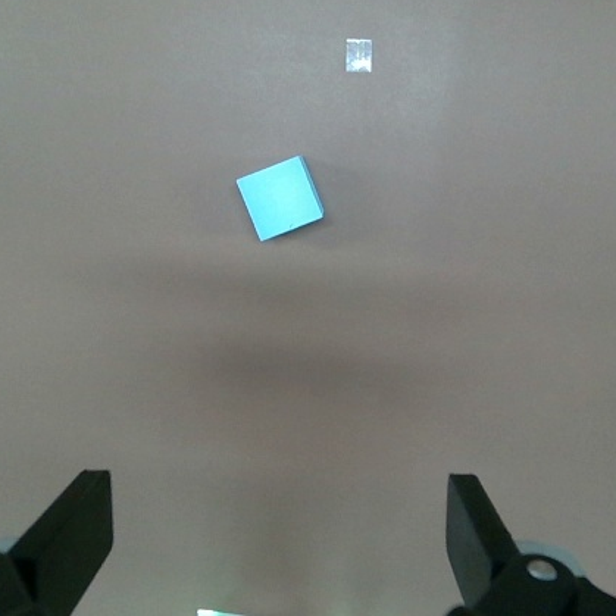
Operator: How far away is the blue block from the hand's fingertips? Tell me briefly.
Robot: About 38 cm straight-line.
